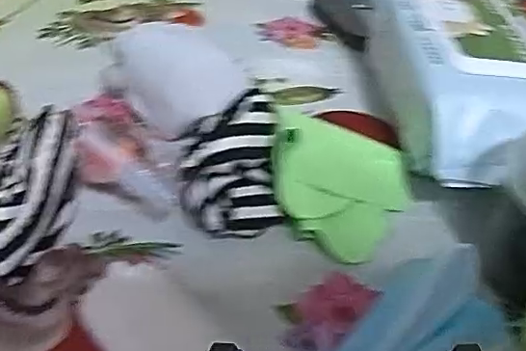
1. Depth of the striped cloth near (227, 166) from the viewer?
The camera is 24.5 cm from the striped cloth near (227, 166).
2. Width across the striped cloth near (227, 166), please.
Maybe 3.9 cm.
